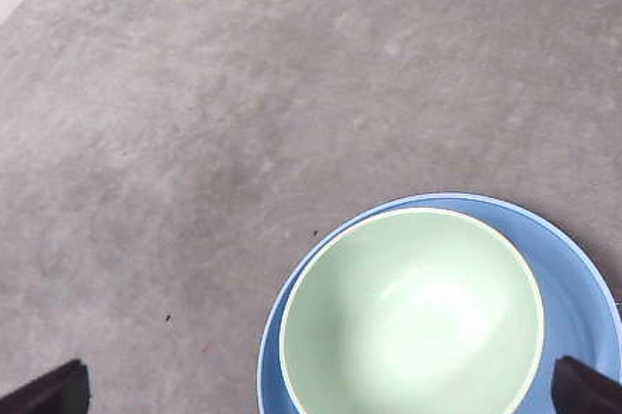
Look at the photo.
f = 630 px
Question: Measuring sideways from the bowl at (410,333), which edge of the frame, left or right, could a ruler reach only in the longest distance?
[A] left
[B] right
Answer: A

Question: If this photo were flipped vertically, which side would the bowl at (410,333) be on, left or right?
[A] right
[B] left
Answer: A

